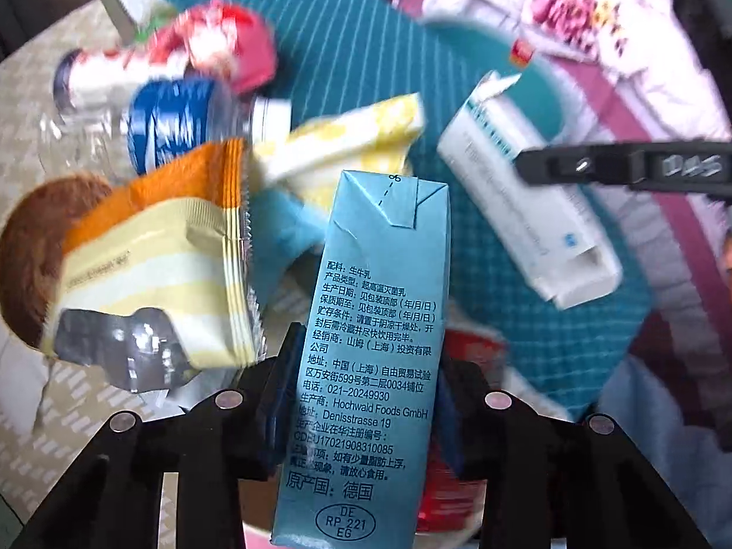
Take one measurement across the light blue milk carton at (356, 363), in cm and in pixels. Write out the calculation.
True span ≈ 3.7 cm
Edge pixels: (303, 354), (436, 377)
Span in pixels = √((436 − 303)² + (377 − 354)²) = 135 px
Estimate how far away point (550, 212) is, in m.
0.172
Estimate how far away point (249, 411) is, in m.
0.074
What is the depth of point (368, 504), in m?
0.076
